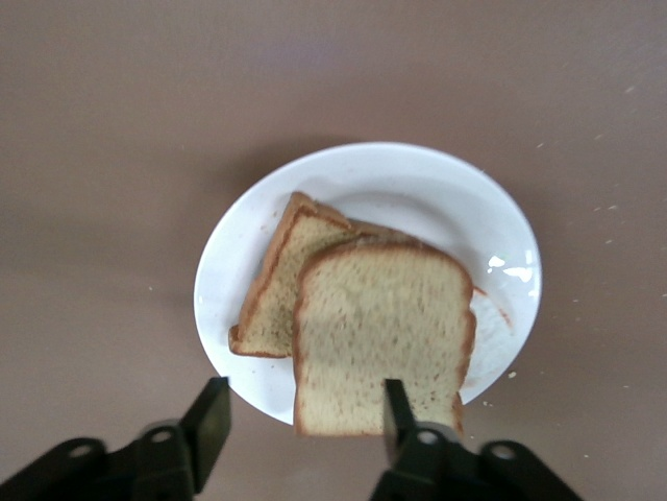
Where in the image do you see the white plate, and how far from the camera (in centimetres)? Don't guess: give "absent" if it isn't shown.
(417, 172), 23 centimeters

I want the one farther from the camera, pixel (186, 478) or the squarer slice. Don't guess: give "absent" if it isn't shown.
The squarer slice.

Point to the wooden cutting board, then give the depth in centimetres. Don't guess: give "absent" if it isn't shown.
absent

